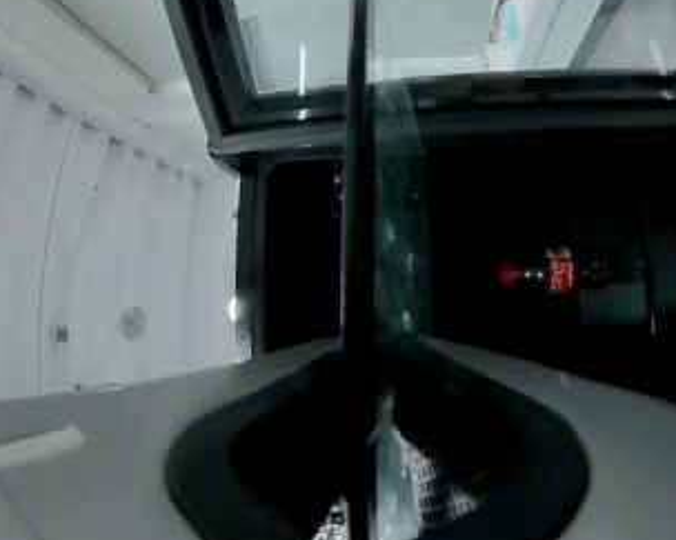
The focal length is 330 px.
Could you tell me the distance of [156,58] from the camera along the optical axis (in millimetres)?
1613

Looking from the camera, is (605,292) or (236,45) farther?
(605,292)

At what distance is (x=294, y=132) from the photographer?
0.851ft

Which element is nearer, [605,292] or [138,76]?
[605,292]

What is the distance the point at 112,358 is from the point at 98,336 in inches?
7.73

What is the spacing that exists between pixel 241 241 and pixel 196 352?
299.9cm

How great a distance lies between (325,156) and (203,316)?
2.987m

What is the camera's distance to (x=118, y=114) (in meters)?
1.812

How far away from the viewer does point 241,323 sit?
0.334m

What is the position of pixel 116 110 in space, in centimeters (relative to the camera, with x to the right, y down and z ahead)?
(-141.8, -89.9, 177.3)

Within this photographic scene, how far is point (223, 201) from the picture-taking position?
3.041 meters

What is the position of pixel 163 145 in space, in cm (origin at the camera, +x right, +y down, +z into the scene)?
(-133.3, -85.8, 228.9)

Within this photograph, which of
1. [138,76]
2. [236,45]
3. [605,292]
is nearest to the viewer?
[236,45]

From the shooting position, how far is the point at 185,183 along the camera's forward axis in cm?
283.1

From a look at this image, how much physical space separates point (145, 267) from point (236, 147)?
2.589 m

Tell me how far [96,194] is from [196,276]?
1.194 meters

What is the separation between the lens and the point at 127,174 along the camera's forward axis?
2.200 m

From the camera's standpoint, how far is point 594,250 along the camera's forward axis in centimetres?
37.4

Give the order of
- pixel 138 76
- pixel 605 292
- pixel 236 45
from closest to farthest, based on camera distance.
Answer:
pixel 236 45 → pixel 605 292 → pixel 138 76

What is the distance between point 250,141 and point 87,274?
2.287 metres

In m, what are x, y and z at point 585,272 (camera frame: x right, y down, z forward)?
(0.322, 0.020, 0.379)

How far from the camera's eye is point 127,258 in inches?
90.22
